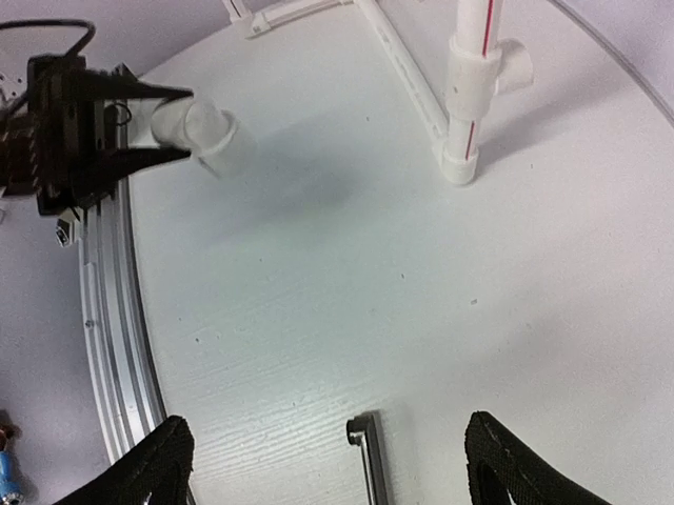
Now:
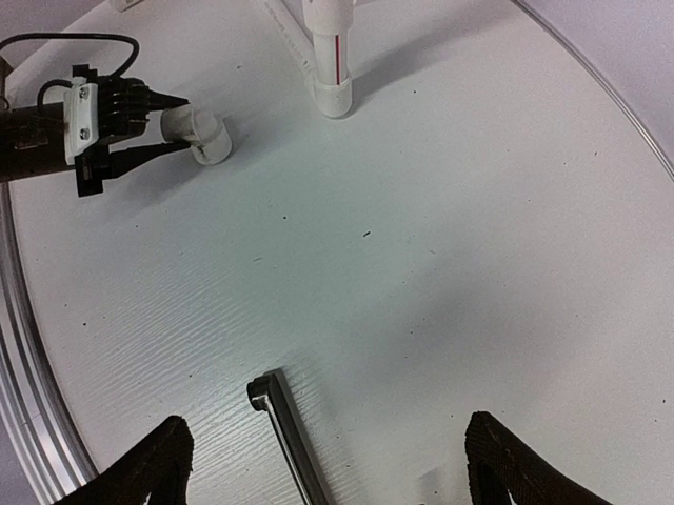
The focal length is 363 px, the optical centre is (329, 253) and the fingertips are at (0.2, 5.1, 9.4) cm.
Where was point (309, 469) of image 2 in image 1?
[384, 500]
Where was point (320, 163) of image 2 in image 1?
[440, 227]
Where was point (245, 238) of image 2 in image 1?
[363, 289]
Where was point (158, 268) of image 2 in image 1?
[276, 302]
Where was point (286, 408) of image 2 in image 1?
[377, 448]
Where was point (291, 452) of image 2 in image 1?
[374, 485]
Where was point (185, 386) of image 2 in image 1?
[287, 413]
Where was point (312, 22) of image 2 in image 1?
[453, 107]
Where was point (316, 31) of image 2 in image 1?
[455, 115]
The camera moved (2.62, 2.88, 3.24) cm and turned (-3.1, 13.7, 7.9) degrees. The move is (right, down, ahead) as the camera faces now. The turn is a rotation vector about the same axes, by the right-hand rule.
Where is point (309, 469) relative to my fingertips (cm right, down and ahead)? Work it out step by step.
In image 1: (384, 500)
Lens distortion: too large to triangulate
Depth ≈ 24.6 cm
Right of the camera ≈ -1.6 cm
Down from the camera ≈ 16.7 cm
From the fingertips = (right, down, depth) − fingertips = (-1.6, 16.7, 24.6) − (0.2, 5.1, 9.4) = (-1.8, 11.6, 15.2) cm
Between the fingers? no
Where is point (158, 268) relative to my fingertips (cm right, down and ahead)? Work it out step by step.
In image 1: (276, 302)
Lens distortion: too large to triangulate
Depth ≈ 29.8 cm
Right of the camera ≈ -15.2 cm
Down from the camera ≈ 1.4 cm
From the fingertips = (right, down, depth) − fingertips = (-15.2, 1.4, 29.8) − (0.2, 5.1, 9.4) = (-15.4, -3.7, 20.4) cm
Between the fingers? no
